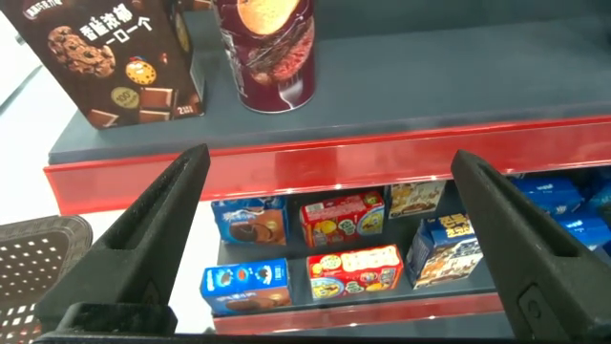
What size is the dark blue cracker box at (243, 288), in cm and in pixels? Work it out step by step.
Physical span ≈ 13.4 cm
Endpoints: (202, 293), (287, 283)
Span in pixels = sqrt((287 - 202)^2 + (293 - 283)^2) = 86 px
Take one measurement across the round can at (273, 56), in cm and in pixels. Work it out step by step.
Physical span ≈ 6.2 cm
Endpoints: (227, 56), (313, 56)
Span in pixels = 313 - 227 = 86 px
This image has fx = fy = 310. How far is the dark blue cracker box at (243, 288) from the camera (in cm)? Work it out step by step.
Distance = focal length * physical span / span in pixels = 310 * 13.4 / 86 = 48.3 cm
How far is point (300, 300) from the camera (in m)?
0.555
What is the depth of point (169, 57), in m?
0.213
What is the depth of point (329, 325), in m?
0.572
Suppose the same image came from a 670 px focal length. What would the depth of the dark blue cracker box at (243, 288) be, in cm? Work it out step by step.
Distance = focal length * physical span / span in pixels = 670 * 13.4 / 86 = 104.4 cm
